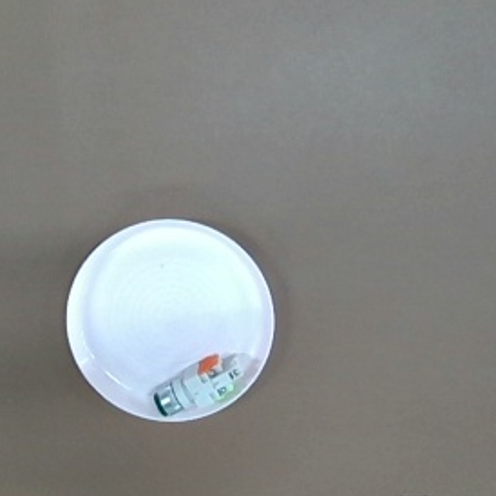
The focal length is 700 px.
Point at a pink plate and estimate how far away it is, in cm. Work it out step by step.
Pixel: (152, 295)
Opposite edges: (66, 320), (274, 320)
Size in the image = 274 - 66 = 208 px
Actual size ≈ 18.5 cm
Distance = focal length * actual size / size in the image = 700 * 18.5 / 208 = 62.3 cm
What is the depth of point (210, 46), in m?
0.60
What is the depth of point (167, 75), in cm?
60.5
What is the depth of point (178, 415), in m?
0.63
